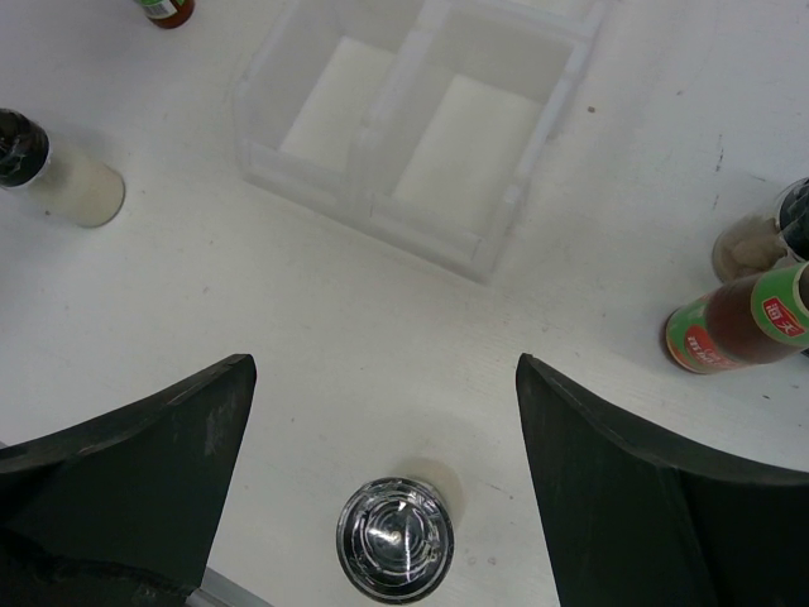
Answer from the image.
The lateral offset of the brownish dark-topped bottle at [757, 242] from the gripper fingertips is 24.3 cm to the right.
